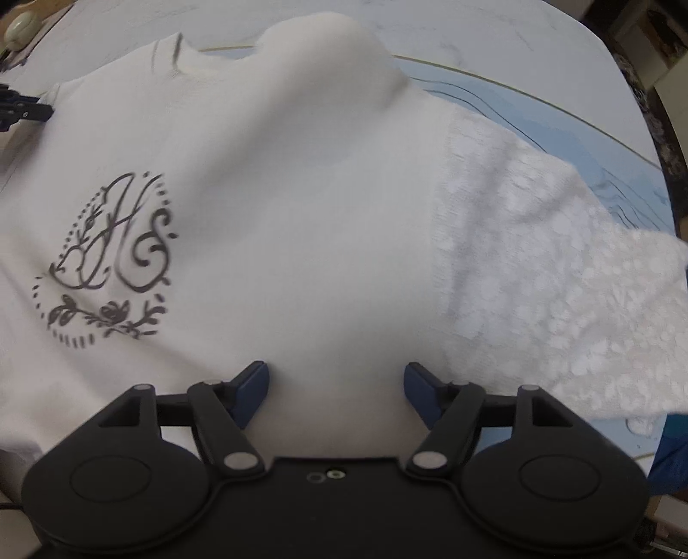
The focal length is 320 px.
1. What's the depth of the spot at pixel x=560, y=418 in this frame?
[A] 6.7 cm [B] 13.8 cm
A
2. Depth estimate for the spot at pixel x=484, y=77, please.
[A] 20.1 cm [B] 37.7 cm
A
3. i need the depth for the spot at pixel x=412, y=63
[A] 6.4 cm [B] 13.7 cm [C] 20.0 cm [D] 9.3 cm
C
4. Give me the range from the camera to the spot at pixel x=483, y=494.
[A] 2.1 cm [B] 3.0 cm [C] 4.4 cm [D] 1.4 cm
C
